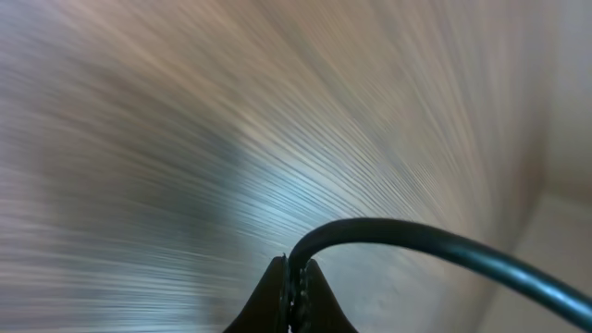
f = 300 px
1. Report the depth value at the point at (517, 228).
Relative to the camera, the point at (517, 228) sits at a depth of 85.2 centimeters.
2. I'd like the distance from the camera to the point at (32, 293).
Along the camera's viewing axis, the point at (32, 293) is 9.6 centimeters out.
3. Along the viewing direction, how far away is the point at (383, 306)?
The distance from the camera to the point at (383, 306) is 29.6 centimeters.
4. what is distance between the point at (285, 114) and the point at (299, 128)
Taking depth into account, the point at (285, 114) and the point at (299, 128) are 1.3 centimeters apart.
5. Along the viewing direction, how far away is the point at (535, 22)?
Measured from the camera, the point at (535, 22) is 39.3 centimeters away.
